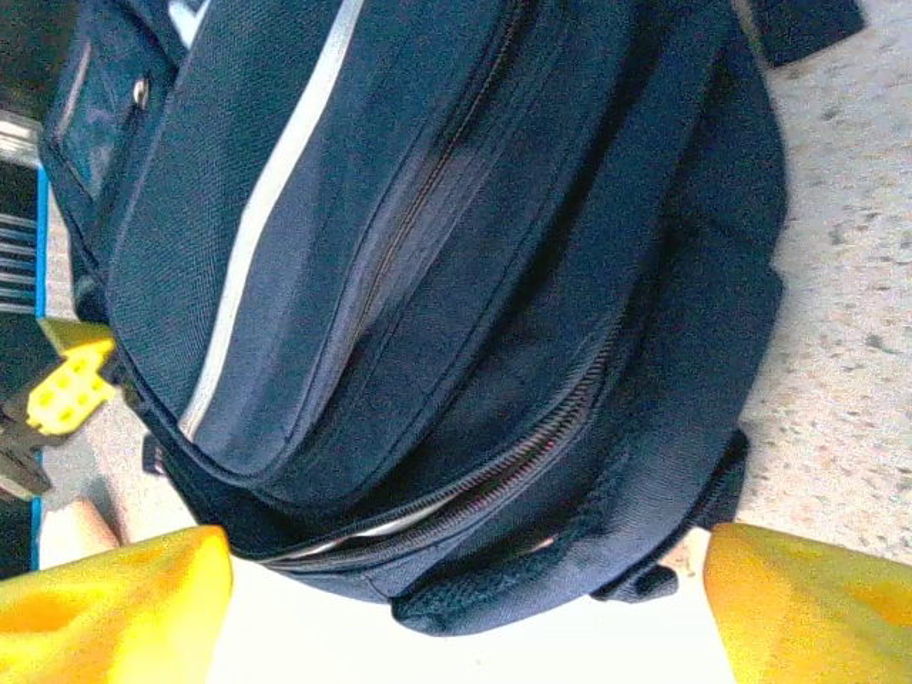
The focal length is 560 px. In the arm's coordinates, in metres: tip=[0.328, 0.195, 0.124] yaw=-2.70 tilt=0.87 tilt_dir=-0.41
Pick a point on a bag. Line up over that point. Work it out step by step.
Bag: pixel (409, 342)
Where the gripper would land: (609, 514)
Gap right in the image ~ -0.053 m
Gap up in the image ~ 0.046 m
Image right, in the arm's axes = (cos(yaw), sin(yaw)) = (cos(-2.70), sin(-2.70)) = (-0.904, -0.427)
Image up, in the arm's axes = (-sin(yaw), cos(yaw)) = (0.427, -0.904)
Move = gap right * image right + gap up * image up = -0.053 * (-0.904, -0.427) + 0.046 * (0.427, -0.904) = (0.068, -0.019) m
Target = tip + move = (0.328, 0.195) + (0.068, -0.019) = (0.396, 0.176) m
Length of the move = sqrt(0.068**2 + (-0.019)**2) = 0.071 m
Already lined up (within 0.02 m)? 0.071 >= 0.02, so no
